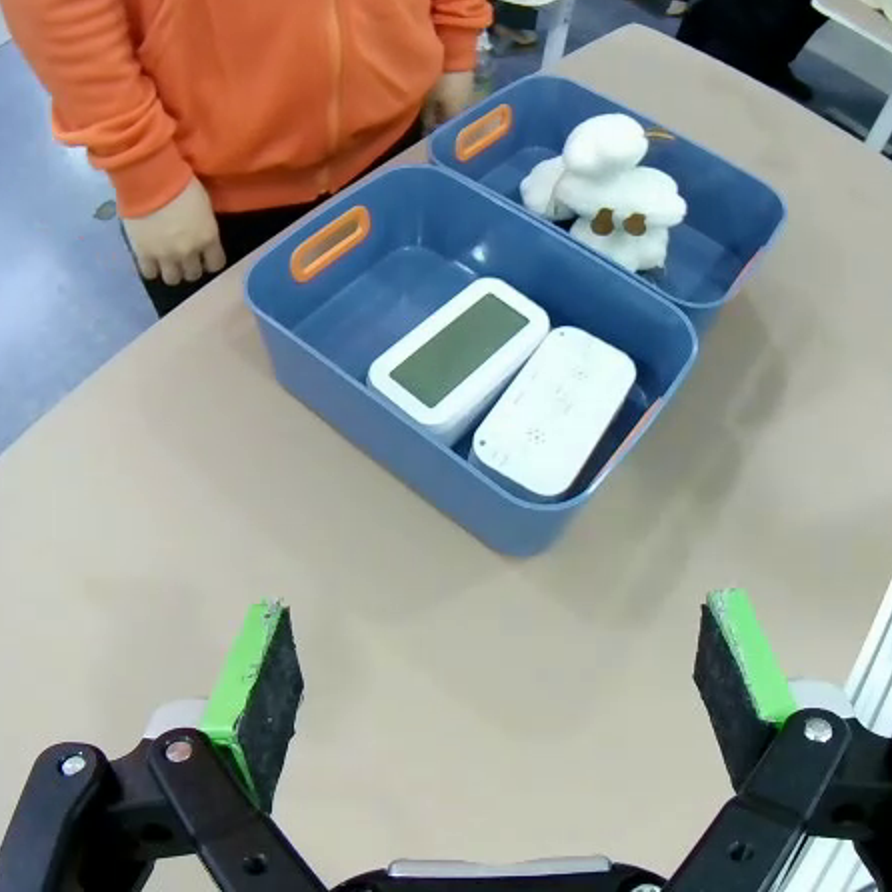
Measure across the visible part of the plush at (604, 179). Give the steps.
Physical size ≈ 11.2 cm
Opposite edges: (563, 153), (677, 224)
Size in the image = √((677 - 563)² + (224 - 153)²) = 134 px
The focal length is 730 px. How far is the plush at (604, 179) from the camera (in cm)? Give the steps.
Distance from the camera = focal length · physical size / size in the image = 730 · 11.2 / 134 = 61.0 cm
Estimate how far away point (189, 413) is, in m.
0.51
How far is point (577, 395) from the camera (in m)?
0.49
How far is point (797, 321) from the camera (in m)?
0.65
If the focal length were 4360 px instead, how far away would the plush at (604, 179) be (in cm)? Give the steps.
Distance from the camera = focal length · physical size / size in the image = 4360 · 11.2 / 134 = 364.4 cm
